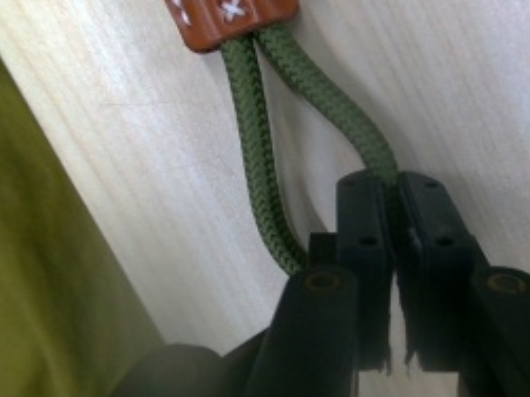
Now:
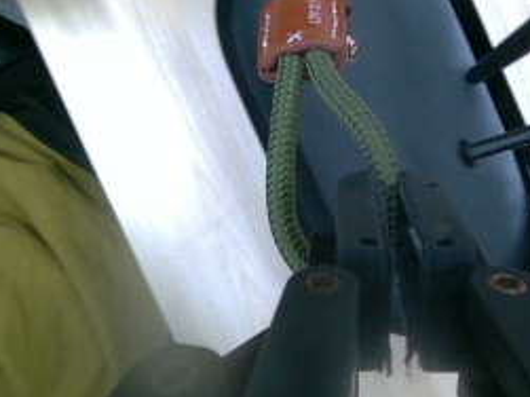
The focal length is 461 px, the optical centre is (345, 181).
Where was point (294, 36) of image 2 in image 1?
moved
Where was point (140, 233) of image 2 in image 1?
[37, 30]
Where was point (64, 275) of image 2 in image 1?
out of view
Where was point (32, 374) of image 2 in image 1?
out of view
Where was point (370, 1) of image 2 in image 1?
out of view
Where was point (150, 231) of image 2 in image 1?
[66, 21]
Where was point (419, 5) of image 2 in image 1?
out of view
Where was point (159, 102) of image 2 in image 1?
out of view
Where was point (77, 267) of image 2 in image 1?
out of view
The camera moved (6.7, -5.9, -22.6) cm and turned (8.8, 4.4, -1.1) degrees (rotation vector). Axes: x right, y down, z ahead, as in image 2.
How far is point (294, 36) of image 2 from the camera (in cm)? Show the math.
Match in image 1: it moved, so can't triangulate
Estimated depth ≈ 14.3 cm
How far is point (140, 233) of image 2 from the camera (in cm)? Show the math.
Match in image 1: (37, 30)
Lens distortion: small
Without the rotation = (37, 30) rotated by (-8.8, -4.4, 1.1) degrees = (-1, 93)
Parallax in x = -1 - 140 = -141 px
Pixels from centre = -1 - 345 = -346 px
Depth = (focal length * move right - pixels from centre * move ahead) / parallax = (461 * 6.7 - (-346) * (-22.6)) / (-141) = (3088.7 - 7819.6) / (-141) = -4730.9 / (-141) = 33.6 cm
